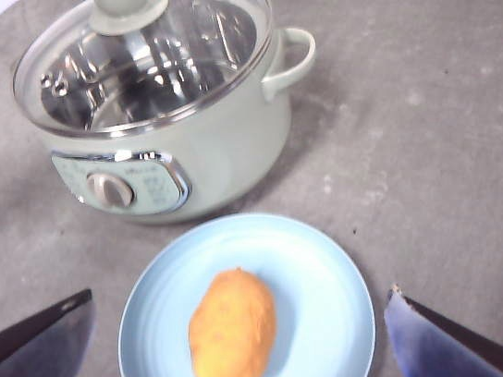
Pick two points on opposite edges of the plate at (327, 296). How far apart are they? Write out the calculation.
True size ≈ 20.3 cm
Opposite edges: (119, 328), (374, 328)
Size in the image = 374 − 119 = 255 px
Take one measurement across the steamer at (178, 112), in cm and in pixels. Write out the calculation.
True size ≈ 24.2 cm
Opposite edges: (21, 112), (289, 112)
Size in the image = 289 − 21 = 268 px
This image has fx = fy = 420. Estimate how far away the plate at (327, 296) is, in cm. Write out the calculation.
Depth = focal length × true size ÷ size in the image = 420 × 20.3 ÷ 255 = 33.4 cm
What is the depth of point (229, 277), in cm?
32.6
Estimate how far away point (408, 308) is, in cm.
9.8
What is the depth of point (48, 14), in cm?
77.4
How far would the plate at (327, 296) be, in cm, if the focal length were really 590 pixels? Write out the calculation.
Depth = focal length × true size ÷ size in the image = 590 × 20.3 ÷ 255 = 47.0 cm
